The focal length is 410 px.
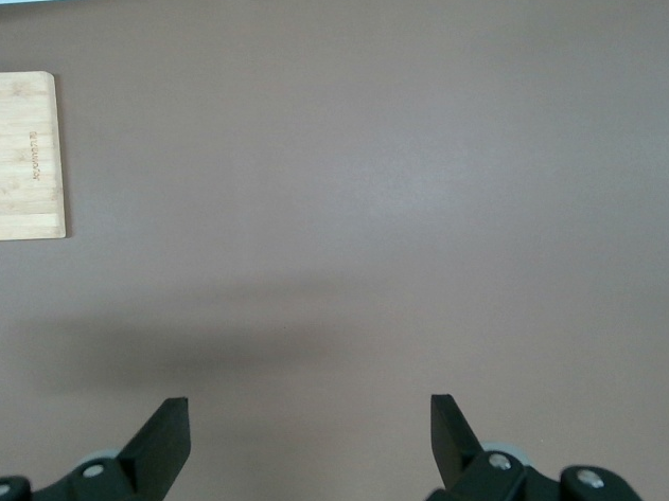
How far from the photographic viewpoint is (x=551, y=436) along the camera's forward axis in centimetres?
60.7

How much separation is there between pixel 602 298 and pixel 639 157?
0.688ft

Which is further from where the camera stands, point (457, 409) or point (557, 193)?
point (557, 193)

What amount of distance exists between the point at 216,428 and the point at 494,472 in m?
0.60

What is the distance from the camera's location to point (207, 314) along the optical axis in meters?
0.61

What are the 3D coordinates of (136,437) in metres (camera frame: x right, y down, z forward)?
(-0.063, 0.060, 0.130)

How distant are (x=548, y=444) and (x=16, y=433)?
2.665 ft

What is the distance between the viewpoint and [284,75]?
0.59 meters

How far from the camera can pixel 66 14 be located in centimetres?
59.3

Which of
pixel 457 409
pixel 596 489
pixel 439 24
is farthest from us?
pixel 439 24

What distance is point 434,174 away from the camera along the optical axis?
1.940ft

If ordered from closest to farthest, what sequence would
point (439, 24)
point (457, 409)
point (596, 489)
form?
point (596, 489) < point (457, 409) < point (439, 24)

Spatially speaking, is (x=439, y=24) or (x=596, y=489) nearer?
(x=596, y=489)

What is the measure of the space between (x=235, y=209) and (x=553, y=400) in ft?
1.81

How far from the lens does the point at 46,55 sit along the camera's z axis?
59.6cm

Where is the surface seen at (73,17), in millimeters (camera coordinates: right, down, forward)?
(-377, -337, 593)

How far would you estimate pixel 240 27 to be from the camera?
0.59 metres

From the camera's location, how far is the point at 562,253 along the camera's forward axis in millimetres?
593

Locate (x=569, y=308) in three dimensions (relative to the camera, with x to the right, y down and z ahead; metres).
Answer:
(0.346, 0.086, 0.597)

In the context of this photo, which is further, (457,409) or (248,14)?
(248,14)

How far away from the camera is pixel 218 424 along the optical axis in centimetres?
62.0

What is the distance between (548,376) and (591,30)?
1.650ft

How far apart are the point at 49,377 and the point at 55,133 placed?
366mm
